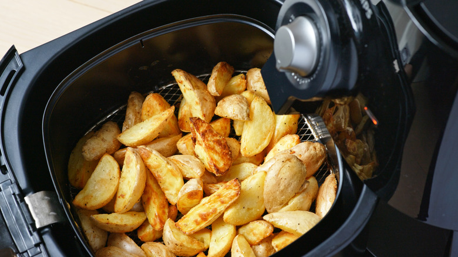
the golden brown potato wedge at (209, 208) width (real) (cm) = 2.3
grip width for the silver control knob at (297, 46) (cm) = 4.1
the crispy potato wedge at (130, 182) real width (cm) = 2.6
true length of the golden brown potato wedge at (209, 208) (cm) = 7.2
